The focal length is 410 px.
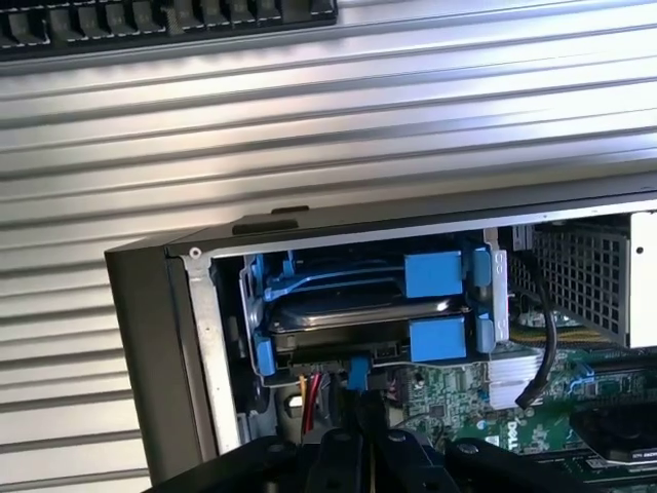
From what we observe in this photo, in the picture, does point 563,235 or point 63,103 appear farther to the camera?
point 63,103

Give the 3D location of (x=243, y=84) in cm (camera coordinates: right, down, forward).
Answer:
(-6.8, -13.5, 32.5)

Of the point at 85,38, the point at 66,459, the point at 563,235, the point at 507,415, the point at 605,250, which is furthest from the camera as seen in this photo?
the point at 66,459

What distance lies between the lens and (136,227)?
1.122 ft

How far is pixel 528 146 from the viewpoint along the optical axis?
13.25 inches

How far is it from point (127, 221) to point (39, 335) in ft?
0.439

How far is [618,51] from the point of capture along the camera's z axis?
1.067ft

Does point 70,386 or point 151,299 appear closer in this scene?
point 151,299

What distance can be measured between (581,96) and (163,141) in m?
0.347

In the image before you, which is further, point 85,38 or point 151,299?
point 85,38

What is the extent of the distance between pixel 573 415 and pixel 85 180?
1.472 feet

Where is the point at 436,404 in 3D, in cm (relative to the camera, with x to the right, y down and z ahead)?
(9.4, 13.2, 34.6)

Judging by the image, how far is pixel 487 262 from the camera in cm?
18.0

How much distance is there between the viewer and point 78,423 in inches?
14.51

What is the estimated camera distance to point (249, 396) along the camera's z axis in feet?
0.688

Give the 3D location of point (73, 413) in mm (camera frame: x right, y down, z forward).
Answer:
(-234, 149, 367)

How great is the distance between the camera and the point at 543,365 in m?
0.245

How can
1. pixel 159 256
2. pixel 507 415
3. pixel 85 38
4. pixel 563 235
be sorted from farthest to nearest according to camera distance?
pixel 507 415, pixel 85 38, pixel 563 235, pixel 159 256

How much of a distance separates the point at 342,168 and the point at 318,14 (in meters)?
0.115

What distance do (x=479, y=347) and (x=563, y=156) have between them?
23.3cm

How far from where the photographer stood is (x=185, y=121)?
329mm

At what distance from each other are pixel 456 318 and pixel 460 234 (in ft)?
0.132

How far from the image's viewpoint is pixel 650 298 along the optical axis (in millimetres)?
180
